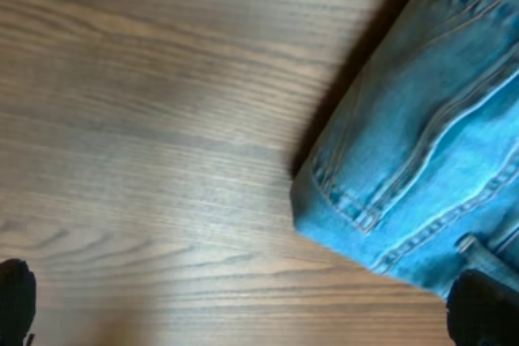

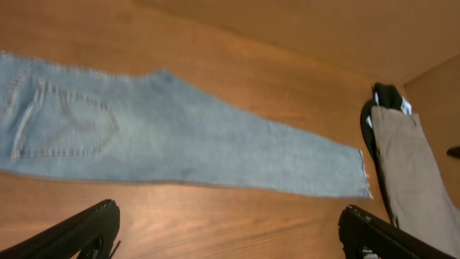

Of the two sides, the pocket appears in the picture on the left.
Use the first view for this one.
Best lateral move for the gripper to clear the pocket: left.
